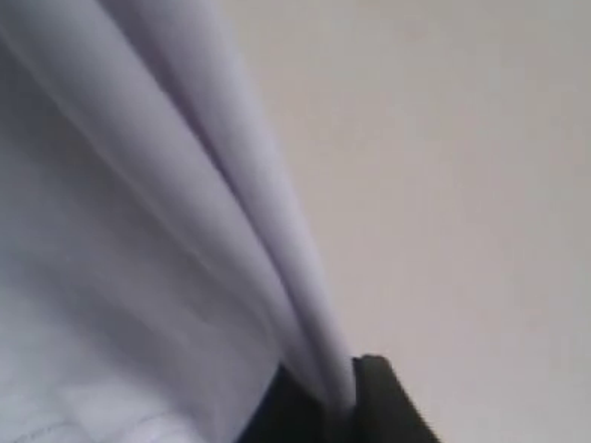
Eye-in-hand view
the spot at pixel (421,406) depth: 10.1 inches
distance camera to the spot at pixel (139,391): 8.3 inches
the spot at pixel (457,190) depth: 9.8 inches
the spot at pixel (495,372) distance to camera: 10.6 inches
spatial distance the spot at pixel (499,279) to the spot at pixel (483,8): 3.7 inches
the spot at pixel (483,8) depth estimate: 9.5 inches
